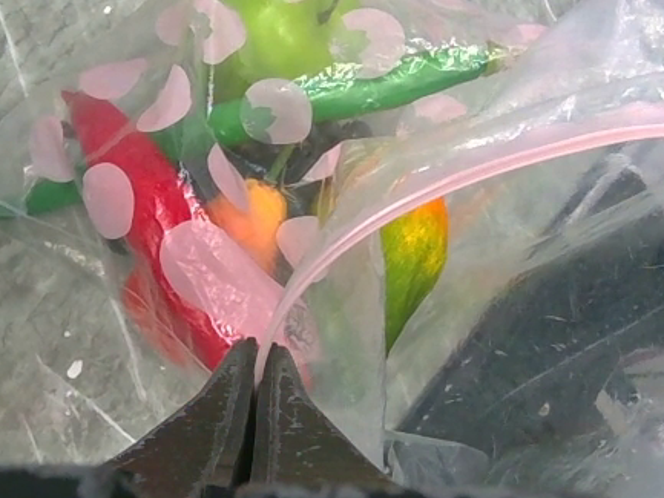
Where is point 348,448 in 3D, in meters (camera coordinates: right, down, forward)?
(0.002, 0.026, 0.086)

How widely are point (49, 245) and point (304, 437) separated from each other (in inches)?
8.93

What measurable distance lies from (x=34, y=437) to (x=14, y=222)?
91mm

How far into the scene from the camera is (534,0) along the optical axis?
468mm

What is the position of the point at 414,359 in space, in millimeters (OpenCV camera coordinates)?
(44, 60, 358)

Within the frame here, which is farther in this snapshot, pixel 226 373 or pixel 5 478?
pixel 226 373

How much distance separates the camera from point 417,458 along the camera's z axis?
13.63 inches

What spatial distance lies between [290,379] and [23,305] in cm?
19.8

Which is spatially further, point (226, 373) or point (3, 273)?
point (3, 273)

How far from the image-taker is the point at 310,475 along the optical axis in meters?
0.076

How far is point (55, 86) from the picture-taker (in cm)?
29.3

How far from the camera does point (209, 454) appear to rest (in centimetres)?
8.2

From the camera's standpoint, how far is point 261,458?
0.082 meters

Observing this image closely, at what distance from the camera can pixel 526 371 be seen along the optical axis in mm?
378

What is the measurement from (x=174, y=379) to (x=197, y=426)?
211mm

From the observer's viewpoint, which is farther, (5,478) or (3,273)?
(3,273)

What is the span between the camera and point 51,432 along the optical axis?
26.5 cm
